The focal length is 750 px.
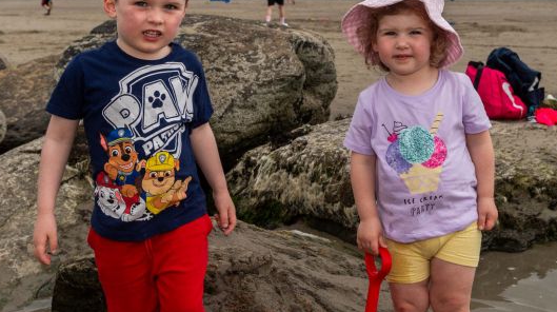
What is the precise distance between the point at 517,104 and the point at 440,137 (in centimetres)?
323

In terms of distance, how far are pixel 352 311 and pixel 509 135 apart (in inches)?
79.7

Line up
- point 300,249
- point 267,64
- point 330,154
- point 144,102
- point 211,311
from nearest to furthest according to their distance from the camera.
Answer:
point 144,102 < point 211,311 < point 300,249 < point 330,154 < point 267,64

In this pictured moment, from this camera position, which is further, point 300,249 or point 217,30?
point 217,30

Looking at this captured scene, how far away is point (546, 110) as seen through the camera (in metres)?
5.48

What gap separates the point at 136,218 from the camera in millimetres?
2279

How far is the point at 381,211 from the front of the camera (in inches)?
97.4

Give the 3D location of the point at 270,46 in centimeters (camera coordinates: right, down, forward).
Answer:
(-6, -73, 509)

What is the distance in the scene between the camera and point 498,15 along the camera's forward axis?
68.7 ft

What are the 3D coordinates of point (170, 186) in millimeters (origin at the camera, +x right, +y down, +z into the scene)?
(-331, 92, 2315)

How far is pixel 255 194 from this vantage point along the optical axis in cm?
457

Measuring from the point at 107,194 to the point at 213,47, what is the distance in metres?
2.81

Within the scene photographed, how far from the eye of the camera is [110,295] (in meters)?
2.39

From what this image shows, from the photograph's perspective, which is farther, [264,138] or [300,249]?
[264,138]

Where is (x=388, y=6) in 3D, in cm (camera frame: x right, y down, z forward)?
(35, -48, 242)

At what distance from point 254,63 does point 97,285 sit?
7.57 ft

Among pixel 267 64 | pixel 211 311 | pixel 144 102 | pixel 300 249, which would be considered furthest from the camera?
pixel 267 64

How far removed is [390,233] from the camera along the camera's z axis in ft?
8.00

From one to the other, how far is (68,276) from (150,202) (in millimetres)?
946

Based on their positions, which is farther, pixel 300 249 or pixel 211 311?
pixel 300 249

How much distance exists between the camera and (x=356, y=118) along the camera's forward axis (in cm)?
247

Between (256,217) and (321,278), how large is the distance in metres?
1.39

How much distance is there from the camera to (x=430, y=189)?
2368mm
